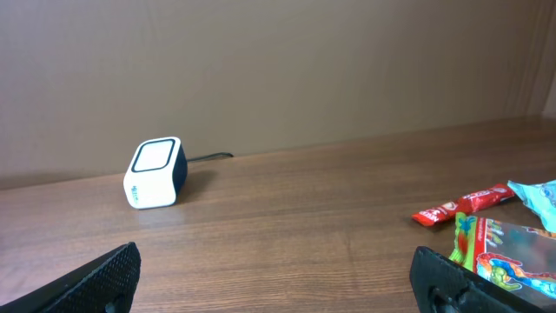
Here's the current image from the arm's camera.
Prompt: Compared with the point at <412, 85>, is the point at <343, 214> closer to the camera? Return a boolean.
Response: True

Prompt: Compare the depth of the point at <381, 159> and the point at <62, 121>; which is closer to the camera?
Response: point at <381, 159>

Prompt: Please verify whether the lens is less than 10 inches from the point at <105, 77>. Return a boolean.
Response: False

Prompt: Work out how far the point at <381, 159> is from the point at <408, 29>. In inches, please. No need to be exact. Digits only.
Response: 10

Prompt: How far does the point at <61, 103> sit from the point at <412, 85>? In inches, please. No need to be exact. Digits only.
Response: 29

